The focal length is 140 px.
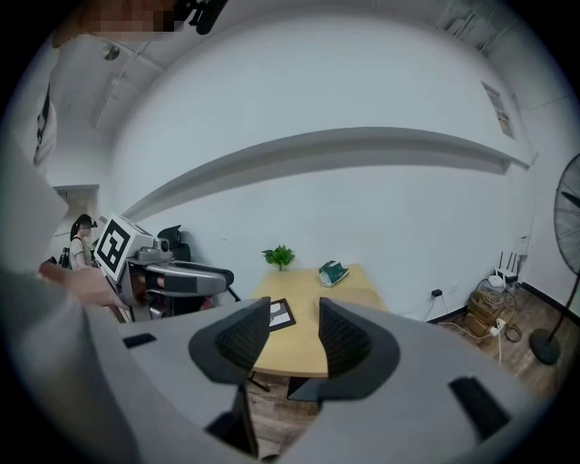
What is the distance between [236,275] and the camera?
0.997 meters

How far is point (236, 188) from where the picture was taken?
0.864 metres

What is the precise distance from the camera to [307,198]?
79.1 cm

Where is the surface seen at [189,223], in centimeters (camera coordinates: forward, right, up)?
(100.5, -86.3, 6.6)

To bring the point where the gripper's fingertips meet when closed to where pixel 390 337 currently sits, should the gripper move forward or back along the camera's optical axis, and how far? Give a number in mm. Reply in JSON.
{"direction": "back", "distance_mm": 60}

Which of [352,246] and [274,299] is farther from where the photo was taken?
[352,246]

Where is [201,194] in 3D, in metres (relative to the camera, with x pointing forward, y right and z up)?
(0.929, -0.695, 0.285)

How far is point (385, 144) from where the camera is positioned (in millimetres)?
639

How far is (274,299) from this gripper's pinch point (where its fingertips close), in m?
0.588

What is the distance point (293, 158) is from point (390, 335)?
0.864 meters

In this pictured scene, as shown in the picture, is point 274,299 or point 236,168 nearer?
point 274,299

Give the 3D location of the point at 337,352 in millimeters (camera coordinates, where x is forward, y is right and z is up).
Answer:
(75, 32, -85)

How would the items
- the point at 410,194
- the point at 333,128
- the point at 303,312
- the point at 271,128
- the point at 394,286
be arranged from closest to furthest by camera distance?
the point at 303,312, the point at 333,128, the point at 271,128, the point at 410,194, the point at 394,286

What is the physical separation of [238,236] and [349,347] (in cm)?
95.4

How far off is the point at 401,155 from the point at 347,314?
982mm

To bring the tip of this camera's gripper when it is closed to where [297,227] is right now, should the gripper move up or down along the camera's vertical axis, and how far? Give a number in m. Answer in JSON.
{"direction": "up", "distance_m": 0.073}

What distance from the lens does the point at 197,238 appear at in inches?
40.02

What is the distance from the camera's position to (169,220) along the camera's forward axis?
1.059 meters

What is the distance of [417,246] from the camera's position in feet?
2.306

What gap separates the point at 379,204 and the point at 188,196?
1392 millimetres

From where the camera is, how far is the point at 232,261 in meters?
0.980

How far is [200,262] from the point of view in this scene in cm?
105.7

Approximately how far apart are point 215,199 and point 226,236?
0.938 ft

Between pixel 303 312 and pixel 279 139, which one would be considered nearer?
pixel 303 312

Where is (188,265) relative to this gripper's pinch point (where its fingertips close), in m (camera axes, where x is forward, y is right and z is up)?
(0.085, -0.162, -0.003)

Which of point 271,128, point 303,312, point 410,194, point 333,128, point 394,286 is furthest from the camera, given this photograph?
point 394,286

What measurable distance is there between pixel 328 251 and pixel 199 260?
1067 millimetres
